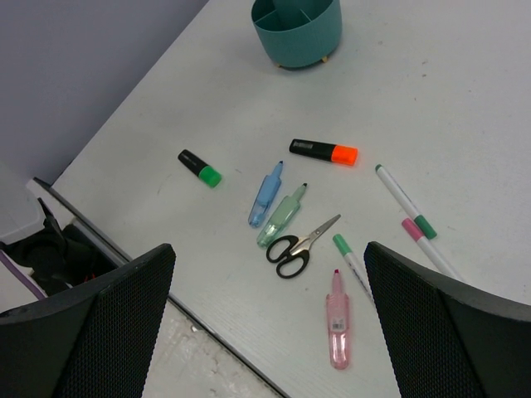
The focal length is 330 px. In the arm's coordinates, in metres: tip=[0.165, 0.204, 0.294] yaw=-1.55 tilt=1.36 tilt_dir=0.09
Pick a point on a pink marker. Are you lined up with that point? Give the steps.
Pink marker: pixel (338, 314)
Spot straight below the gripper: (349, 319)
Gap right in the picture ~ -0.012 m
Gap up in the picture ~ 0.005 m
Picture right, in the arm's axes = (cos(yaw), sin(yaw)) = (cos(-1.55), sin(-1.55)) = (0.021, -1.000)
Picture up, in the arm's axes = (-sin(yaw), cos(yaw)) = (1.000, 0.021)
Move = gap right * picture right + gap up * picture up = -0.012 * (0.021, -1.000) + 0.005 * (1.000, 0.021) = (0.005, 0.012) m
Goal = tip + move = (0.165, 0.204) + (0.005, 0.012) = (0.170, 0.216) m
Distance to move = sqrt(0.005**2 + 0.012**2) = 0.013 m
Lined up (within 0.02 m)? 0.013 < 0.02, so yes
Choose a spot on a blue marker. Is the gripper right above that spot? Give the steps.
Blue marker: pixel (271, 182)
Spot straight below the gripper: (349, 319)
Gap right in the picture ~ -0.094 m
Gap up in the picture ~ 0.199 m
Picture right, in the arm's axes = (cos(yaw), sin(yaw)) = (cos(-1.55), sin(-1.55)) = (0.021, -1.000)
Picture up, in the arm's axes = (-sin(yaw), cos(yaw)) = (1.000, 0.021)
Move = gap right * picture right + gap up * picture up = -0.094 * (0.021, -1.000) + 0.199 * (1.000, 0.021) = (0.197, 0.098) m
Goal = tip + move = (0.165, 0.204) + (0.197, 0.098) = (0.362, 0.302) m
Distance to move = sqrt(0.197**2 + 0.098**2) = 0.220 m
Lined up (within 0.02 m)? 0.220 >= 0.02, so no
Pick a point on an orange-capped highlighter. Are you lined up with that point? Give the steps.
Orange-capped highlighter: pixel (330, 152)
Spot straight below the gripper: (349, 319)
Gap right in the picture ~ -0.001 m
Gap up in the picture ~ 0.231 m
Picture right, in the arm's axes = (cos(yaw), sin(yaw)) = (cos(-1.55), sin(-1.55)) = (0.021, -1.000)
Picture up, in the arm's axes = (-sin(yaw), cos(yaw)) = (1.000, 0.021)
Move = gap right * picture right + gap up * picture up = -0.001 * (0.021, -1.000) + 0.231 * (1.000, 0.021) = (0.231, 0.006) m
Goal = tip + move = (0.165, 0.204) + (0.231, 0.006) = (0.396, 0.210) m
Distance to move = sqrt(0.231**2 + 0.006**2) = 0.231 m
Lined up (within 0.02 m)? 0.231 >= 0.02, so no
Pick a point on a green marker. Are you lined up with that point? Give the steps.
Green marker: pixel (288, 207)
Spot straight below the gripper: (349, 319)
Gap right in the picture ~ -0.070 m
Gap up in the picture ~ 0.155 m
Picture right, in the arm's axes = (cos(yaw), sin(yaw)) = (cos(-1.55), sin(-1.55)) = (0.021, -1.000)
Picture up, in the arm's axes = (-sin(yaw), cos(yaw)) = (1.000, 0.021)
Move = gap right * picture right + gap up * picture up = -0.070 * (0.021, -1.000) + 0.155 * (1.000, 0.021) = (0.154, 0.073) m
Goal = tip + move = (0.165, 0.204) + (0.154, 0.073) = (0.319, 0.277) m
Distance to move = sqrt(0.154**2 + 0.073**2) = 0.170 m
Lined up (within 0.02 m)? 0.170 >= 0.02, so no
